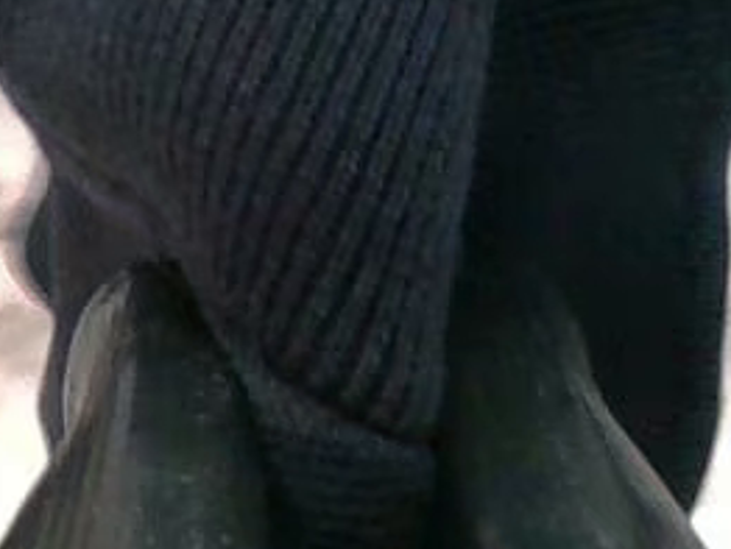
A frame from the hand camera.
Tell me the distance from the viewpoint to pixel (405, 341). (in centimetres)
Answer: 6.5 centimetres.
Tell me the distance from the viewpoint to pixel (389, 472). (in centimetres)
Answer: 6.5 centimetres.
Tell me the distance from the viewpoint to pixel (442, 227). (in centimetres)
Answer: 6.6 centimetres.
Tell me the distance from the viewpoint to pixel (408, 341). (in centimetres)
Answer: 6.5 centimetres.
Tell me the distance from the viewpoint to pixel (445, 472). (in centimetres)
Answer: 6.4 centimetres.
Tell me the distance from the viewpoint to pixel (609, 436). (in centimetres)
Answer: 6.5 centimetres.
I want to know how far pixel (673, 9) is from the camera. (in centimetres)
Answer: It's 8.5 centimetres away.
Roughly how far is pixel (445, 472) from pixel (405, 341) in the actual scene in centimetres?
Answer: Roughly 0.8 centimetres in a straight line.
